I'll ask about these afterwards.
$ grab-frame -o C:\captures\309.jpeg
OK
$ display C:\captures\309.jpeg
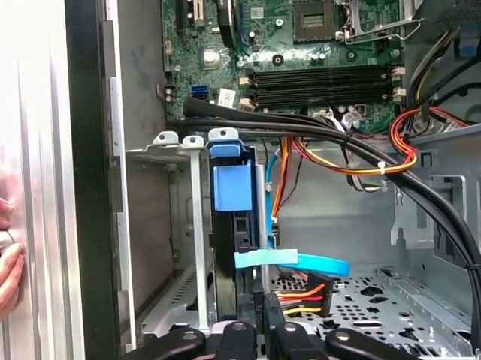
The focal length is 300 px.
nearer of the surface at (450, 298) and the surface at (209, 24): surface at (450, 298)
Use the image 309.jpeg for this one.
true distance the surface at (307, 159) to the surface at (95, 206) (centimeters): 16.1
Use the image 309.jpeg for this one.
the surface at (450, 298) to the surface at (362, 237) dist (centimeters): 9.9
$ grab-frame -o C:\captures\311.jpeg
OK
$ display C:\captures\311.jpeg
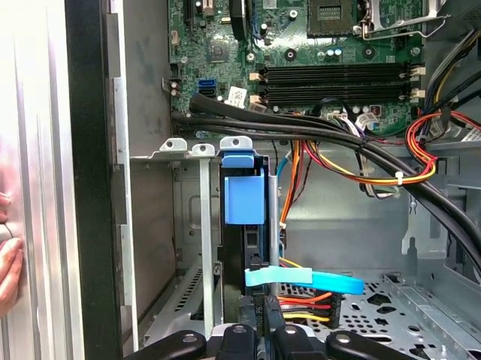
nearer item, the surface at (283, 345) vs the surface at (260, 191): surface at (283, 345)
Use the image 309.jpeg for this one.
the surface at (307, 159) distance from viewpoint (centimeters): 24.4
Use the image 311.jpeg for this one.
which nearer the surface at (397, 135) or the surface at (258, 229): surface at (258, 229)
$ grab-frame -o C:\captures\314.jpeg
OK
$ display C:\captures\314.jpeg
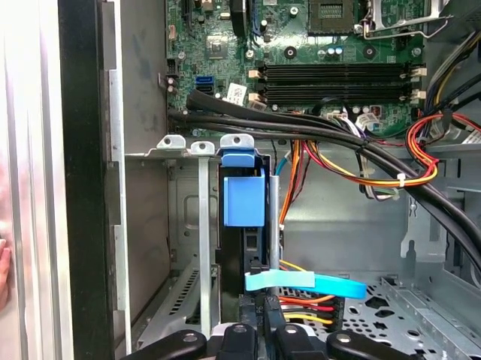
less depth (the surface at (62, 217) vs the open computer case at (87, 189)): open computer case at (87, 189)
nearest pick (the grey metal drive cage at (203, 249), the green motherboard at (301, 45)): grey metal drive cage
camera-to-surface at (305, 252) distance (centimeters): 31.4
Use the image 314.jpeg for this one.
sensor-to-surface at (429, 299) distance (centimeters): 26.6
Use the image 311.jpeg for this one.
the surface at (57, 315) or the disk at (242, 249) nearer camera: disk at (242, 249)
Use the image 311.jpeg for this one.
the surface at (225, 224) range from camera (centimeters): 16.6
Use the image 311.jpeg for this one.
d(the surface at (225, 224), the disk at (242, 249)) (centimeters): 1.7
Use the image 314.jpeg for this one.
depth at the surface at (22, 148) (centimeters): 32.0
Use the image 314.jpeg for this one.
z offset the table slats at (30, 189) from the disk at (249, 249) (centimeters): 16.2
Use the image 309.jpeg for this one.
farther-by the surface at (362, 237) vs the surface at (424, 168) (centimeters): 5.5
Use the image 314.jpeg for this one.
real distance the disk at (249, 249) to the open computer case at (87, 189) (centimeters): 8.8
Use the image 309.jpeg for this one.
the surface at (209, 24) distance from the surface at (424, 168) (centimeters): 25.4
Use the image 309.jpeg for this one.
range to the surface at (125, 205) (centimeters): 16.8
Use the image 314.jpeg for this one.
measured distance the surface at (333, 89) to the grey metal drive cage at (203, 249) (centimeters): 20.3
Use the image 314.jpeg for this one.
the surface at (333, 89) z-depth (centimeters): 27.9
